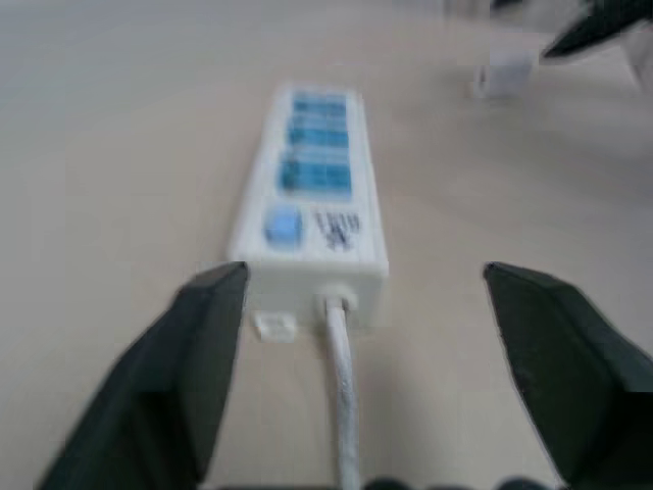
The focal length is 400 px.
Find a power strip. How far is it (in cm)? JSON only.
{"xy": [309, 240], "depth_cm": 15.1}
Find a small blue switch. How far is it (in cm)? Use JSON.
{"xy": [284, 218], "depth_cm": 15.5}
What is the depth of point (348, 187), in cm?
18.1
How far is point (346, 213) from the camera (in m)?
0.165
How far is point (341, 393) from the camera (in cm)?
13.9
